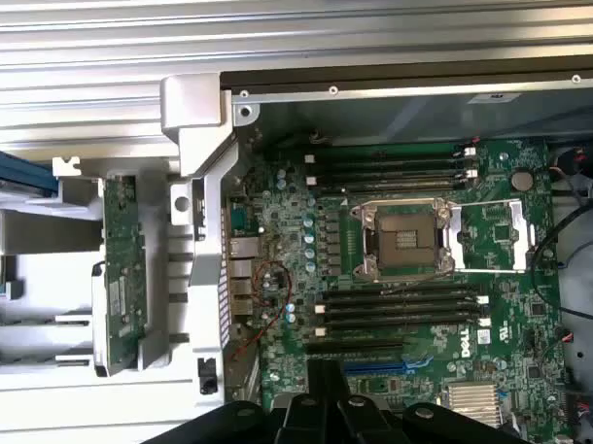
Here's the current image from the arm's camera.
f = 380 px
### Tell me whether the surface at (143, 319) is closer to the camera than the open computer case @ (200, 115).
No.

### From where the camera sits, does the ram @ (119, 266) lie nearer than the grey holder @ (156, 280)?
Yes.

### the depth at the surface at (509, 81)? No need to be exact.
22 cm.

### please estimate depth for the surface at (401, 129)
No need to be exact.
33 cm.

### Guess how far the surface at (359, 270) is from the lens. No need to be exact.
36 cm.

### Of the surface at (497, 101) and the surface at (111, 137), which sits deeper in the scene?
The surface at (111, 137).

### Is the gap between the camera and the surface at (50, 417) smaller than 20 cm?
No.

